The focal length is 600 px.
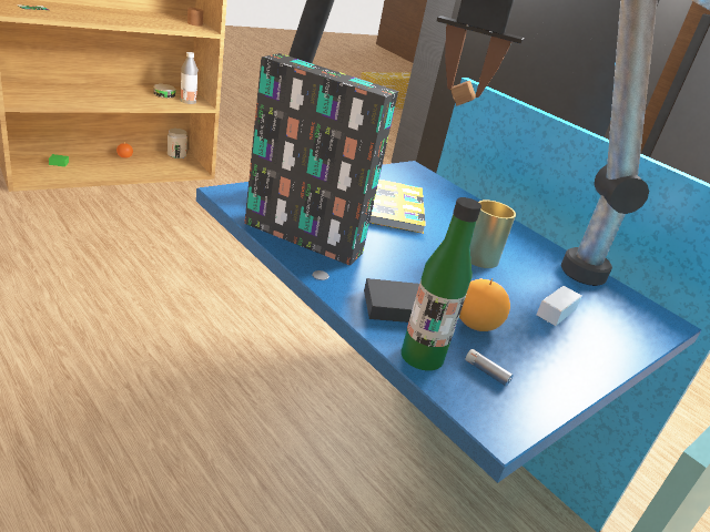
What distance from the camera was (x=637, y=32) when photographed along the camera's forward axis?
857 mm

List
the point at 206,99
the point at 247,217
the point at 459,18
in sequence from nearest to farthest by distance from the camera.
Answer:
the point at 459,18 < the point at 247,217 < the point at 206,99

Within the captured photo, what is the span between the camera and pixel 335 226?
957mm

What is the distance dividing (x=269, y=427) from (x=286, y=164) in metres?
0.80

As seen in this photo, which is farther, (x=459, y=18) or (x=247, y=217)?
(x=247, y=217)

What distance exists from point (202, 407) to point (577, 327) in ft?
3.19

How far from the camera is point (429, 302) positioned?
734 mm

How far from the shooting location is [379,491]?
139.2 cm

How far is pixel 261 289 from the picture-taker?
2004mm

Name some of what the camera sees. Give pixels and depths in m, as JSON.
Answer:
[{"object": "block", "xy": [558, 305], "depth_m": 0.929}, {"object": "book", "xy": [398, 206], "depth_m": 1.169}]

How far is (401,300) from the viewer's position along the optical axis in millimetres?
872

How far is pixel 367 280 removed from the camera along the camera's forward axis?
90.2 centimetres

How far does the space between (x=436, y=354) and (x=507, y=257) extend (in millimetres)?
401

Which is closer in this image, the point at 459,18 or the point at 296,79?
the point at 459,18

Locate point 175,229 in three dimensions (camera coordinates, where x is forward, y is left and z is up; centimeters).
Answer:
(223.3, 65.1, 13.1)

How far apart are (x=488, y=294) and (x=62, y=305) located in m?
1.38

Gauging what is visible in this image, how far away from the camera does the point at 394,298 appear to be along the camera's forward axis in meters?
0.87

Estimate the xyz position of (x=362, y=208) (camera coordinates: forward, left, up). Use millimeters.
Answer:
(924, -12, 88)
